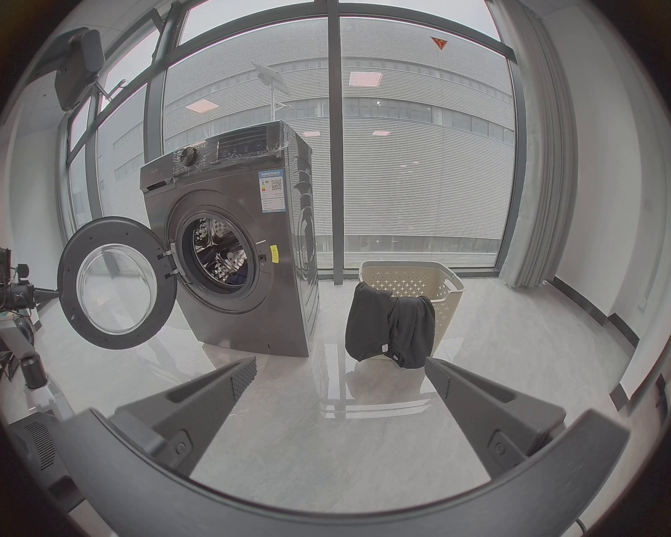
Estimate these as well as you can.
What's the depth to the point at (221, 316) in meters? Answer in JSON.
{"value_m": 0.641}
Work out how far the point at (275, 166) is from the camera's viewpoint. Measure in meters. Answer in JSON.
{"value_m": 0.405}
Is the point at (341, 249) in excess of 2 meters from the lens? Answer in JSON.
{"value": false}
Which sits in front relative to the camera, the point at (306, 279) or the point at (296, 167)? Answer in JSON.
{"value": "point at (296, 167)"}
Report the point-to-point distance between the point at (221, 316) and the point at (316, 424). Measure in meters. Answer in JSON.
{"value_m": 0.532}
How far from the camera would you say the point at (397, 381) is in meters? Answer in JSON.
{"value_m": 0.602}
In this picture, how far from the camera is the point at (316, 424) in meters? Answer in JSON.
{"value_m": 0.470}
